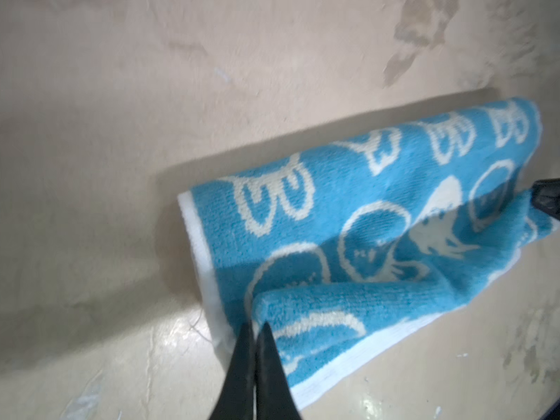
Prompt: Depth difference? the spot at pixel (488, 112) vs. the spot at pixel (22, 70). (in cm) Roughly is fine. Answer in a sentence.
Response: The depth gap between the spot at pixel (22, 70) and the farther spot at pixel (488, 112) is 9 centimetres.

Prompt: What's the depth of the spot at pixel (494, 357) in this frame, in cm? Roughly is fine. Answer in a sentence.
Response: The camera sees the spot at pixel (494, 357) at a depth of 25 centimetres.

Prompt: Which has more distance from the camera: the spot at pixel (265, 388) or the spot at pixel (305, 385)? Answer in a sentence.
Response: In terms of distance to the camera, between the spot at pixel (305, 385) and the spot at pixel (265, 388) the larger belongs to the spot at pixel (305, 385).

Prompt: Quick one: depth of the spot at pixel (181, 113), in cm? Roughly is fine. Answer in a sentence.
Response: From the lens, the spot at pixel (181, 113) is about 11 centimetres away.

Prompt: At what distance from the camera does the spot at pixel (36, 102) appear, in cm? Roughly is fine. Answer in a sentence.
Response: From the lens, the spot at pixel (36, 102) is about 8 centimetres away.

